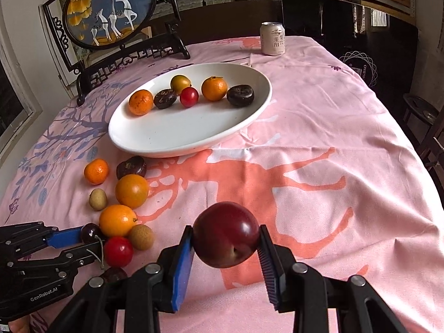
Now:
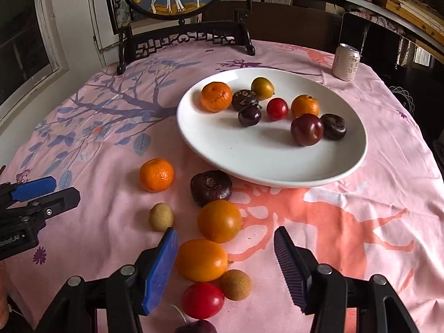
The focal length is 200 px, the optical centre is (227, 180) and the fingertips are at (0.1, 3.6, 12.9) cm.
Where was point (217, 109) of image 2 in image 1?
[142, 112]
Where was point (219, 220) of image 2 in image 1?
[126, 188]
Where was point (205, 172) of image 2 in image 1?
[127, 160]
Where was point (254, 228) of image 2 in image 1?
[162, 193]
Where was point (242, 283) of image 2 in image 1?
[146, 235]
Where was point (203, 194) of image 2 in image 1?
[122, 175]
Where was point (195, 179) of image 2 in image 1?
[119, 166]
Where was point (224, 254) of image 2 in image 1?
[131, 213]
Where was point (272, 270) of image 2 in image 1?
[176, 224]
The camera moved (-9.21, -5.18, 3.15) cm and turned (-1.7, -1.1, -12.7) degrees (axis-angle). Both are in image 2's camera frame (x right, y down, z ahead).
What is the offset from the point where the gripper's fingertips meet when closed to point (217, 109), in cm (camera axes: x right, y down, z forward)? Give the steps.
Match in image 1: (142, 112)
Lens distortion: too large to triangulate
Estimated depth: about 26.3 cm
Right of the camera: about -1.3 cm
Down from the camera: about -9.8 cm
Offset = (right, down, depth) - fingertips = (-1.3, -9.8, 26.3) - (0.1, 3.6, 12.9) = (-1.4, -13.4, 13.4) cm
Is that point where the fingertips would close? no
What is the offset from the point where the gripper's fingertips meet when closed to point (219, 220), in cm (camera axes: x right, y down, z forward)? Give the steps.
Match in image 1: (126, 188)
Lens distortion: too large to triangulate
Estimated depth: about 15.4 cm
Right of the camera = (x - centre x) * depth / focal length = (219 - 227) * 15.4 / 200 = -0.6 cm
Down from the camera = (y - centre y) * depth / focal length = (220 - 180) * 15.4 / 200 = 3.1 cm
Offset = (right, down, depth) - fingertips = (-0.6, 3.1, 15.4) - (0.1, 3.6, 12.9) = (-0.7, -0.5, 2.5) cm
Is that point where the fingertips would close? no
